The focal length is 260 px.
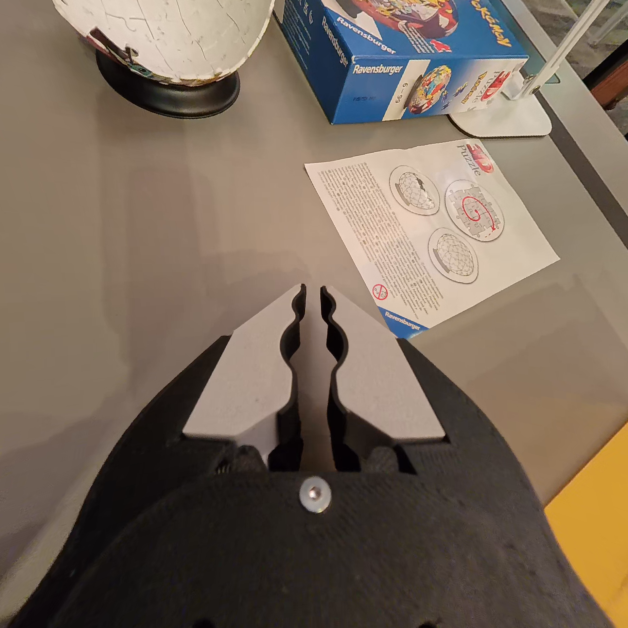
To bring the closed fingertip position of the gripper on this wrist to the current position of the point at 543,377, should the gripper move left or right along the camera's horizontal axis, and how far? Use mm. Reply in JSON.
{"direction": "right", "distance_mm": 176}

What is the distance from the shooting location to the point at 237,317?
152 mm

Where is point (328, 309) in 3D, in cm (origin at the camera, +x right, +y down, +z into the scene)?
(0.7, -0.2, 12.6)

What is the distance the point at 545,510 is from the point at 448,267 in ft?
0.572

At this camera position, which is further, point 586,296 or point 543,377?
point 586,296

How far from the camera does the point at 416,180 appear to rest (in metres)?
0.230

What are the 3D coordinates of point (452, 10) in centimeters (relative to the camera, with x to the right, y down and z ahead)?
(12.0, -26.4, 22.9)

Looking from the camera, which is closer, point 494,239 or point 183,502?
point 183,502

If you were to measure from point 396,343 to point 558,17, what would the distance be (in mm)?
4362

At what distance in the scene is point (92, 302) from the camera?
13.4 centimetres

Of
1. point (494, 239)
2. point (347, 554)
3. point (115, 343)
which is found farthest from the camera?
point (494, 239)

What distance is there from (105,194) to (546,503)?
0.334 m

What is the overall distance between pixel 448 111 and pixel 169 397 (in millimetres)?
340

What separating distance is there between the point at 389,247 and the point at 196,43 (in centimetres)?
20.5

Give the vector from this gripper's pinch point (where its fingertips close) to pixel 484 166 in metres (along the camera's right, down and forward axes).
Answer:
(0.171, -0.134, 0.113)

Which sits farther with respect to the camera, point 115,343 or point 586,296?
point 586,296

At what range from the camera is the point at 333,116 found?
0.213 metres

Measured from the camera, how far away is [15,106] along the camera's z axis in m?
0.151

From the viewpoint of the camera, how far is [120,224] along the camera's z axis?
149mm

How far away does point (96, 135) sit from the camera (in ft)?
0.526

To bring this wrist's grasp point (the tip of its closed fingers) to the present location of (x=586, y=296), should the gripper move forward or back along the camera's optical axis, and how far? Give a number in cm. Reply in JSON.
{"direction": "forward", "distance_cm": 9.6}

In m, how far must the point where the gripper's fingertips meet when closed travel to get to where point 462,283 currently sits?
0.131

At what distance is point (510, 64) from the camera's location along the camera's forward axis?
0.238m

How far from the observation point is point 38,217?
0.453 ft

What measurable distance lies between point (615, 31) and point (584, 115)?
458.3 centimetres

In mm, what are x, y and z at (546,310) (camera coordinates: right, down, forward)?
(200, -3, 227)

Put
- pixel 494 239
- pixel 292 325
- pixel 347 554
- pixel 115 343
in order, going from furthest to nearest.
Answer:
pixel 494 239, pixel 115 343, pixel 292 325, pixel 347 554
